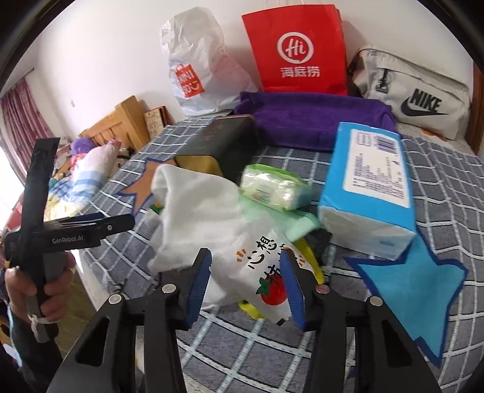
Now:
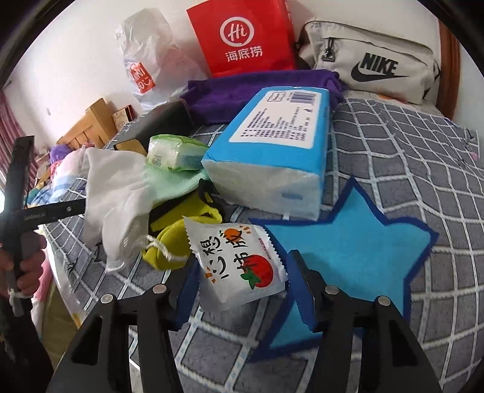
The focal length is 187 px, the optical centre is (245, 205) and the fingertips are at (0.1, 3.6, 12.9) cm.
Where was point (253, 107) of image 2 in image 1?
[347, 148]
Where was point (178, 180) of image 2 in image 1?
[284, 220]
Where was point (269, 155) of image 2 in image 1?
[382, 211]
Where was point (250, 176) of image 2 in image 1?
[362, 226]
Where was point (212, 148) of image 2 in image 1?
[327, 193]
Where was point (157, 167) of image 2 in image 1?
[261, 202]
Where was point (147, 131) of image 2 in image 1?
[220, 149]
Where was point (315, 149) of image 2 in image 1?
[411, 208]
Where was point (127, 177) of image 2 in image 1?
[222, 209]
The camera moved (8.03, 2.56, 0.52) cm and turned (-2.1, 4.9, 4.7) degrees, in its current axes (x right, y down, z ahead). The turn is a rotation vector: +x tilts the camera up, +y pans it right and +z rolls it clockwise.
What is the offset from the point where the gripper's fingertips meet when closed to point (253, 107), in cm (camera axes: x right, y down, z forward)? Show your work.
Same point in image 1: (347, 148)
Lens distortion: too large to triangulate
Depth by eye ≈ 17.2 cm
Right of the camera ≈ 0.7 cm
Down from the camera ≈ -10.1 cm
Offset = (right, down, depth) - fingertips = (0.7, -10.1, 17.2) - (0.1, 3.6, 12.9) = (0.6, -13.7, 4.3) cm
Would closing now pinch that exact spot? no
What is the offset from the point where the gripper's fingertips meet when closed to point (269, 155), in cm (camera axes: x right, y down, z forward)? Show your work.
Same point in image 1: (382, 211)
Lens distortion: too large to triangulate
Depth by eye ≈ 11.9 cm
Right of the camera = (x - centre x) * depth / focal length = (269 - 245) * 11.9 / 187 = 1.5 cm
Down from the camera = (y - centre y) * depth / focal length = (155 - 205) * 11.9 / 187 = -3.2 cm
Offset = (right, down, depth) - fingertips = (1.5, -3.2, 11.9) - (0.1, 3.6, 12.9) = (1.4, -6.8, -1.0) cm
Would closing now pinch that exact spot? no
